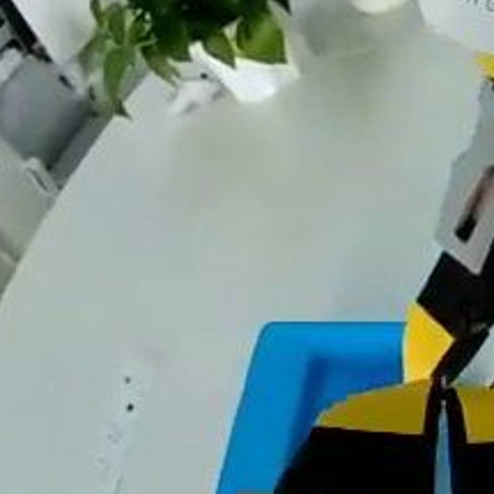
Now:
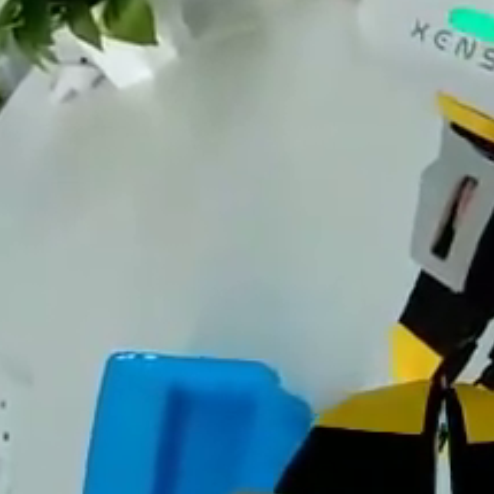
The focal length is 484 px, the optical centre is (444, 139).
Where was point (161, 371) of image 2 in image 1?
[310, 338]
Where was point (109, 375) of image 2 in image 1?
[262, 342]
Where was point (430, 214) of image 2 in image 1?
moved
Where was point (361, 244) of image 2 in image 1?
hidden
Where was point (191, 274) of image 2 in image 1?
[330, 262]
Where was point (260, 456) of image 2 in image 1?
hidden
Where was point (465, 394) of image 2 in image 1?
on the gripper
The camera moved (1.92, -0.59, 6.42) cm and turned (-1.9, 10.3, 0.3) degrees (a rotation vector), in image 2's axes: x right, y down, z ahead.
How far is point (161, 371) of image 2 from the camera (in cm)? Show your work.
Same point in image 1: (310, 338)
Lens distortion: too large to triangulate
Depth ≈ 22.3 cm
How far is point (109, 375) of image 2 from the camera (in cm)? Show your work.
Same point in image 1: (262, 342)
Lens distortion: too large to triangulate
Depth ≈ 20.4 cm
